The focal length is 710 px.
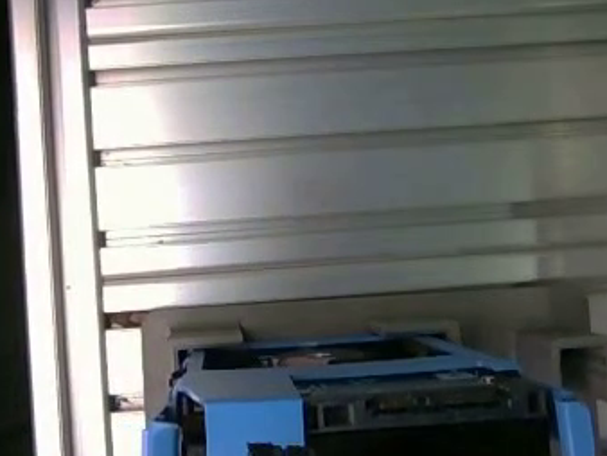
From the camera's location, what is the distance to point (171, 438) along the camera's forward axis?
18.1 cm

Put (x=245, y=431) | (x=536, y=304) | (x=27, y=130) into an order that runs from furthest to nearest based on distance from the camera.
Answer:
(x=536, y=304)
(x=27, y=130)
(x=245, y=431)

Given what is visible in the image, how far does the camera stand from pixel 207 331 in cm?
32.4

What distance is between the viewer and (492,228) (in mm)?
360

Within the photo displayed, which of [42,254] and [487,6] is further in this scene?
[487,6]

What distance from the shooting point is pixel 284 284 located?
1.137ft

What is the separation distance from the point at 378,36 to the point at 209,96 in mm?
89

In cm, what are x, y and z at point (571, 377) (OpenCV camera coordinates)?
(12.4, 6.9, 34.3)

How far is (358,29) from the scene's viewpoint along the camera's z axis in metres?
0.354

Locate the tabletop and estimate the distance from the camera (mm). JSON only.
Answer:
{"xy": [379, 38], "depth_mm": 355}

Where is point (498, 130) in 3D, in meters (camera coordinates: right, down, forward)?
(0.096, -0.049, 0.362)

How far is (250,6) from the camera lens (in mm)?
348

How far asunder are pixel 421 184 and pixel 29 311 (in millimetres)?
200

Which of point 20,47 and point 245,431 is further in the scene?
point 20,47

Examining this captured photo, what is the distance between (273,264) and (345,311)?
41mm

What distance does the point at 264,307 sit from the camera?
1.119ft

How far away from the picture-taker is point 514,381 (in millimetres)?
207

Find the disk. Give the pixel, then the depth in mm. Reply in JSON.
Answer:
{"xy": [379, 397], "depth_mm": 197}

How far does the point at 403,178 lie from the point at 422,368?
145 millimetres
